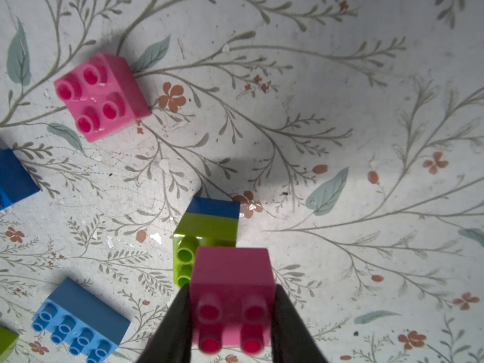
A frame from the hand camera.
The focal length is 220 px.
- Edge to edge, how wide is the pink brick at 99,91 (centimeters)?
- approximately 3.6 centimeters
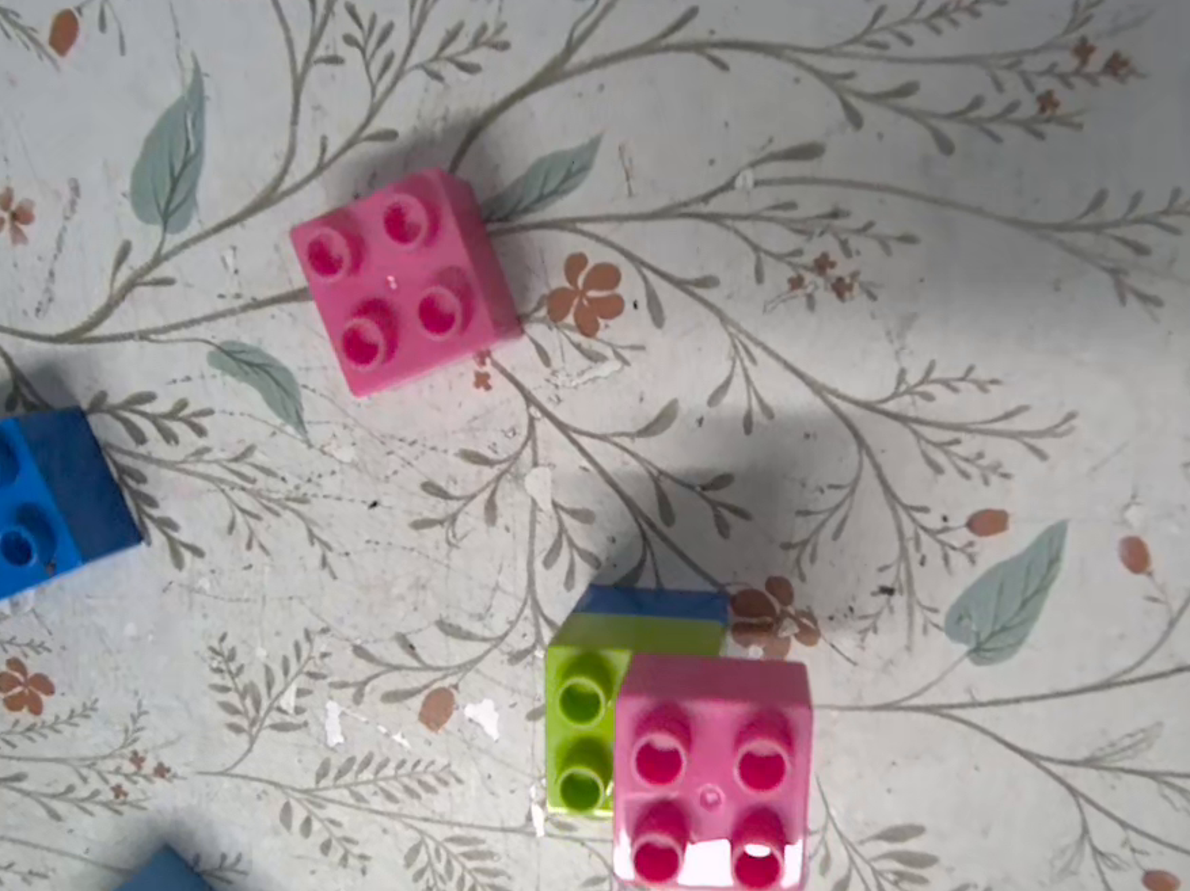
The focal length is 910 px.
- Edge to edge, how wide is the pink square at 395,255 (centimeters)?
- approximately 3.5 centimeters
